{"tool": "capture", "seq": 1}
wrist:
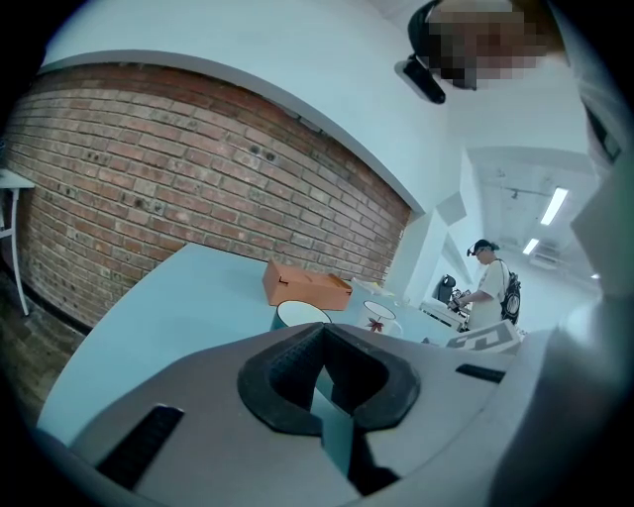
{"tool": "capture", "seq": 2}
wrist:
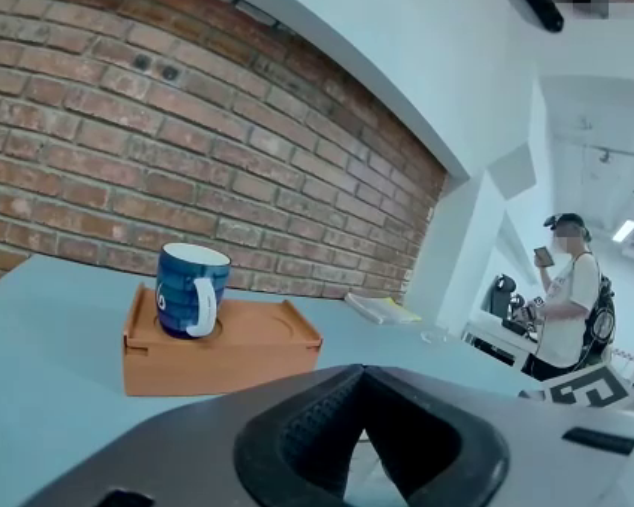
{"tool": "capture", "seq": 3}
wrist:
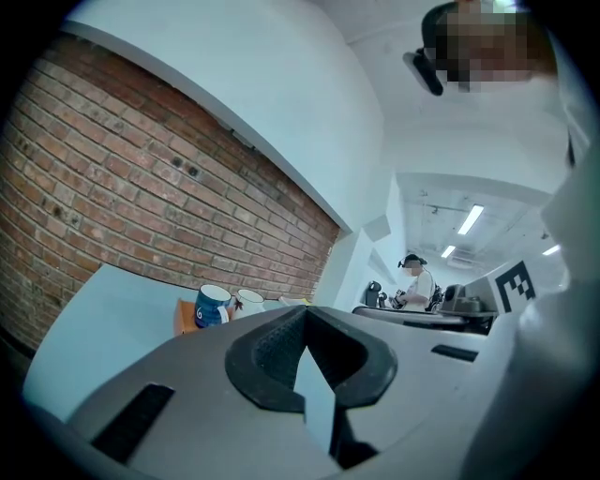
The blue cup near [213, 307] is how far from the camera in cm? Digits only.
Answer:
24.6
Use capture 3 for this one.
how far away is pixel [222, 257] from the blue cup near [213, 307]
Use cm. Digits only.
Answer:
36.3
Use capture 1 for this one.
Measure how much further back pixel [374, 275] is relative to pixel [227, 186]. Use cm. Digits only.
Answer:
52.7
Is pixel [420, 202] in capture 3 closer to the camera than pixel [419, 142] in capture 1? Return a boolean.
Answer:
False
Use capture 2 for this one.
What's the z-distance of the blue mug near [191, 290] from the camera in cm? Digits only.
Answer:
20.6
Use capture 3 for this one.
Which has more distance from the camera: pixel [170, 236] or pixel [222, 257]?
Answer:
pixel [222, 257]
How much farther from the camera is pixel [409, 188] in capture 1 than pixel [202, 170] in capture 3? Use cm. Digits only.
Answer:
35.0
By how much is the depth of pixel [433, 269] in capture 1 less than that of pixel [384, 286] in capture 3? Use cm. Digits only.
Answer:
220.7
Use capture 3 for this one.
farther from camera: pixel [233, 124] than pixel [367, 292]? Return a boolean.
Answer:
False
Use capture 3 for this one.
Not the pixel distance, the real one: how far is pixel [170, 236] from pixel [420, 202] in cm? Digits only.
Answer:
366.3
